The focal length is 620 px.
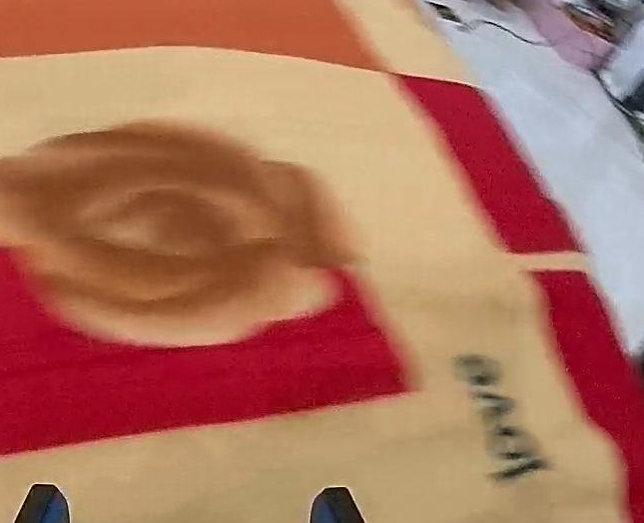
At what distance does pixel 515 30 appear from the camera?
173.8cm

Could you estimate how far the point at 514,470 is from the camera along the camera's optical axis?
215mm

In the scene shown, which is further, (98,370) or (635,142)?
(635,142)

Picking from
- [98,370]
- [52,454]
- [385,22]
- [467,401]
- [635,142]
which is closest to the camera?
[52,454]

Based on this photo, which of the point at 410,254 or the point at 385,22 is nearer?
the point at 410,254

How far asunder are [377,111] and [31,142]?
0.17 m

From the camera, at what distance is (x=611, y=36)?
5.882ft

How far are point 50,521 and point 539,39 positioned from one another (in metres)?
1.99

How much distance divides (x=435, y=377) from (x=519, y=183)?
5.63 inches

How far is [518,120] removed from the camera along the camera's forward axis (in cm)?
139.5

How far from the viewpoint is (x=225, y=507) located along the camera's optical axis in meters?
0.17

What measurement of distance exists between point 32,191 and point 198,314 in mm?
78

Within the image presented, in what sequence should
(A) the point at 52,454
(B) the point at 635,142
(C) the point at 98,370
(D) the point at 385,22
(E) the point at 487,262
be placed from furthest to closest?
1. (B) the point at 635,142
2. (D) the point at 385,22
3. (E) the point at 487,262
4. (C) the point at 98,370
5. (A) the point at 52,454

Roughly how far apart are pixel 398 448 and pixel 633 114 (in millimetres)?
1879

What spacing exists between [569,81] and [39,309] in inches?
71.12

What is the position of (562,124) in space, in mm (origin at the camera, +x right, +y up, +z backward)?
(627, 362, -1489)

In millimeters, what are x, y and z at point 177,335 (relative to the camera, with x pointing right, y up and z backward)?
(-47, -24, -196)

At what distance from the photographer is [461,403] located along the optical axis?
0.734 feet

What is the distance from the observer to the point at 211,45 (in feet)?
0.97

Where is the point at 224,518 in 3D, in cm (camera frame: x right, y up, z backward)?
(-2.7, -7.4, -16.7)

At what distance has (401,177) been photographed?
284 mm

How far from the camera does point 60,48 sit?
258 mm

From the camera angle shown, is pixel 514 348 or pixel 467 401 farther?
pixel 514 348
